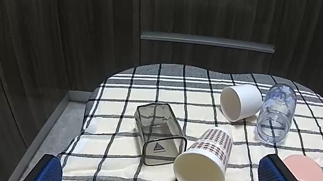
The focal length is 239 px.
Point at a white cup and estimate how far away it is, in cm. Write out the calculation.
Position in the image: (240, 101)
Endpoints: (237, 84), (245, 118)
Span in pixels = √((245 - 237)² + (118 - 84)²) = 35 px
True span ≈ 6.6 cm
Distance from the camera = focal length × true span / span in pixels = 239 × 6.6 / 35 = 45.1 cm
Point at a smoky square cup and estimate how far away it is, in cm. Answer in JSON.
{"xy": [158, 131], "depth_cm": 34.4}
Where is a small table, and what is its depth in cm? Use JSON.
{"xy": [118, 129], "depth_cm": 42.1}
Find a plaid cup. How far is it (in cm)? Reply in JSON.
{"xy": [203, 160], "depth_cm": 29.1}
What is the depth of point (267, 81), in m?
0.587
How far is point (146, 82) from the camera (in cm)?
56.0
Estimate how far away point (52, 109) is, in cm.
104.1
